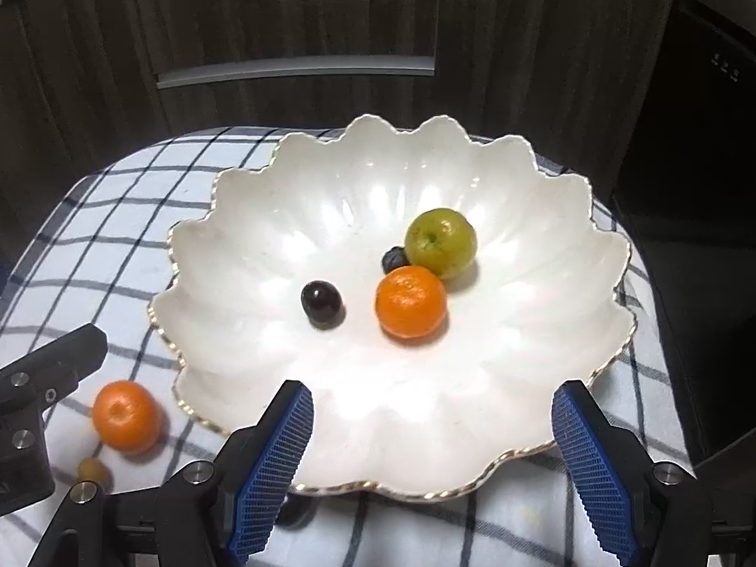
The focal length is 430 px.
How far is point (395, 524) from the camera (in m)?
0.20
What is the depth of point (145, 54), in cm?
65.8
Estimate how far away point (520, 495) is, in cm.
20.6
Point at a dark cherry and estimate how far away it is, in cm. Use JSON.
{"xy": [319, 296], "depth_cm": 26.2}
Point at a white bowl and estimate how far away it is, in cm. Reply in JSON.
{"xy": [409, 423], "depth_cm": 22.9}
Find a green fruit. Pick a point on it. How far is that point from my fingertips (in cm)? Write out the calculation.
Where the fingertips would meet: at (436, 387), depth ≈ 12.9 cm
Green fruit: at (439, 243), depth ≈ 27.0 cm
Ahead = object depth − fingertip depth = 27.0 − 12.9 = 14.1 cm
Right of the fingertips ≈ 0.3 cm
Down from the fingertips ≈ -5.3 cm
Straight-line distance = √(ahead² + right² + down²) = √(14.1² + 0.3² + (-5.3)²) = 15.1 cm
